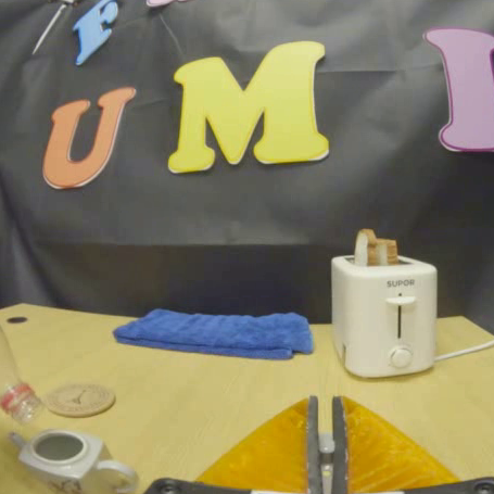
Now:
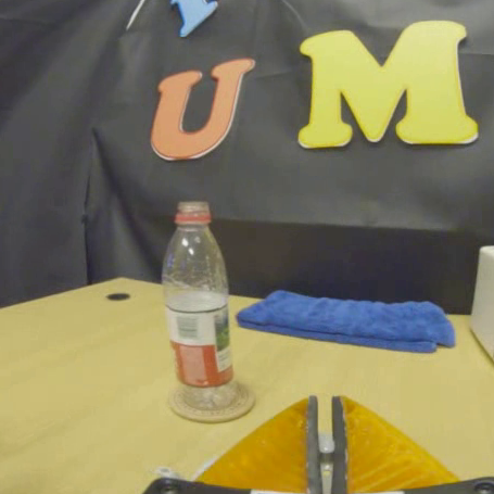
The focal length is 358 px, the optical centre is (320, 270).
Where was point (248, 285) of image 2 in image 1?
[131, 305]
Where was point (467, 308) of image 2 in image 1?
[329, 317]
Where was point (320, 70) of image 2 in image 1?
[189, 97]
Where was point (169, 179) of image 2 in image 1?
[58, 207]
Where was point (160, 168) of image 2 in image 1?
[50, 197]
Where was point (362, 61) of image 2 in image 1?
[226, 86]
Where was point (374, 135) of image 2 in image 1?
[233, 157]
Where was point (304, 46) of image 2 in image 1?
[178, 74]
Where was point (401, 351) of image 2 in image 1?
[258, 358]
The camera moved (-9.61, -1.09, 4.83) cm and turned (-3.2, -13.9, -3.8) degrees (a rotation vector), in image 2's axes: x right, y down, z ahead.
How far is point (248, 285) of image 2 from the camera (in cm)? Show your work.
Match in image 1: (131, 305)
Lens distortion: too large to triangulate
Depth by eye ≈ 83.9 cm
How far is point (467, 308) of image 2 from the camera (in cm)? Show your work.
Match in image 1: (329, 317)
Lens distortion: too large to triangulate
Depth by eye ≈ 67.6 cm
